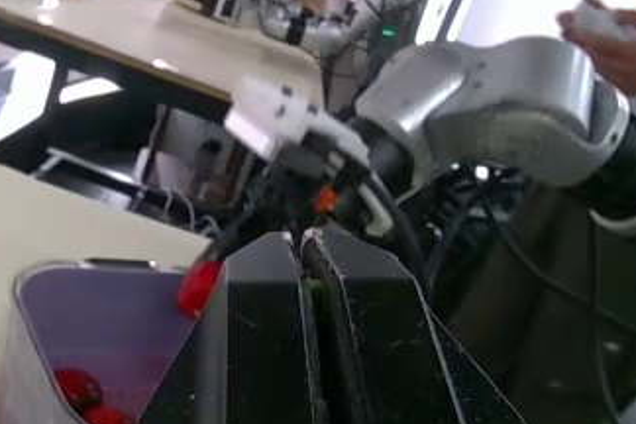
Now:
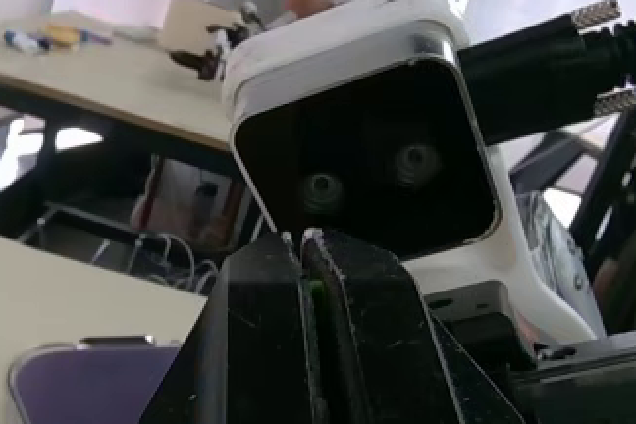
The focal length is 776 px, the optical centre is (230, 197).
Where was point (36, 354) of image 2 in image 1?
[41, 269]
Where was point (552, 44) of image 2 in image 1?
moved
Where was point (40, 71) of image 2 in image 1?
[51, 14]
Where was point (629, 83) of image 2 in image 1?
moved
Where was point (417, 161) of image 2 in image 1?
moved
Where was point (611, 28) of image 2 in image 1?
moved
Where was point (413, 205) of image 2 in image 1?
moved
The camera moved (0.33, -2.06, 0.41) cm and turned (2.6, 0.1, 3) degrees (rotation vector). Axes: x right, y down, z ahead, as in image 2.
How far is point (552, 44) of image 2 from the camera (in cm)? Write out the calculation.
Match in image 1: it moved, so can't triangulate
Depth: about 13.2 cm
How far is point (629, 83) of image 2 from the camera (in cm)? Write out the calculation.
Match in image 1: it moved, so can't triangulate
Depth: about 12.9 cm
